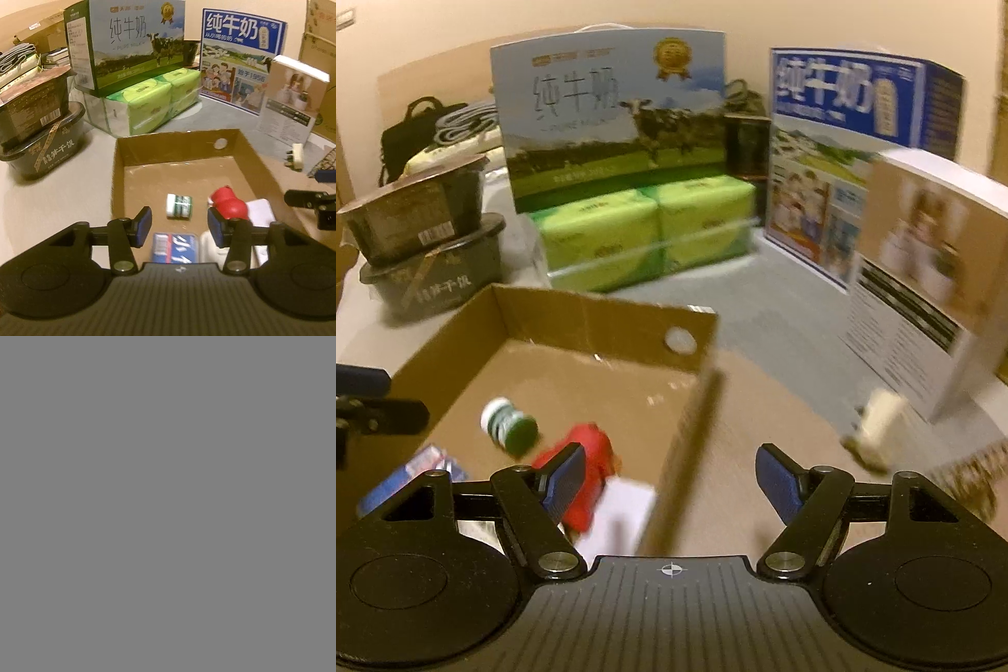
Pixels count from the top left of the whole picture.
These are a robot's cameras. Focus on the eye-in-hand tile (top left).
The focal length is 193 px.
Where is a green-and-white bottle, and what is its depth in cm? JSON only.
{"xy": [179, 209], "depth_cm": 24.7}
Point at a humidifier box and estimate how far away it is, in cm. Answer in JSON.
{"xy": [289, 103], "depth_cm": 35.7}
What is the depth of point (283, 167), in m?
0.352
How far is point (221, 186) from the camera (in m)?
0.311
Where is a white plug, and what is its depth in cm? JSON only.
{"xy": [295, 157], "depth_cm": 33.0}
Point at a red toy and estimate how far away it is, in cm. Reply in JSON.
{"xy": [228, 205], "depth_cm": 23.6}
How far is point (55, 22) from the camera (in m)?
0.724
